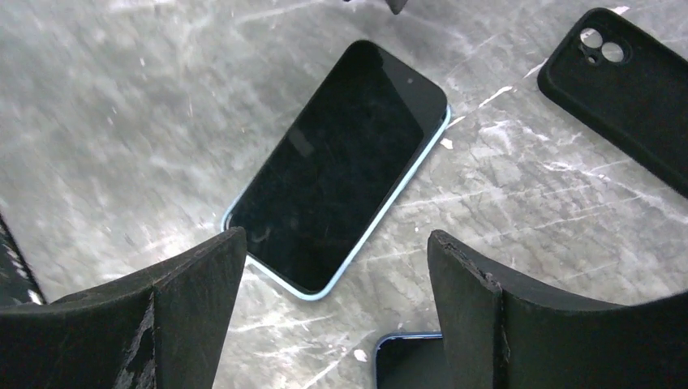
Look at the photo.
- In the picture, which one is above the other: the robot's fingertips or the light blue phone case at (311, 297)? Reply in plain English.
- In the picture, the robot's fingertips are above the light blue phone case at (311, 297).
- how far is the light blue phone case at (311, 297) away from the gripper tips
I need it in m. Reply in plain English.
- The light blue phone case at (311, 297) is located 0.066 m from the end effector's fingertips.
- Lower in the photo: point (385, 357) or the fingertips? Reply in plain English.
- Point (385, 357) is lower in the photo.
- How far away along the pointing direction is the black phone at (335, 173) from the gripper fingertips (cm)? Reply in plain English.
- Projected onto the approach axis, the distance from the fingertips to the black phone at (335, 173) comes to 6.3 cm.
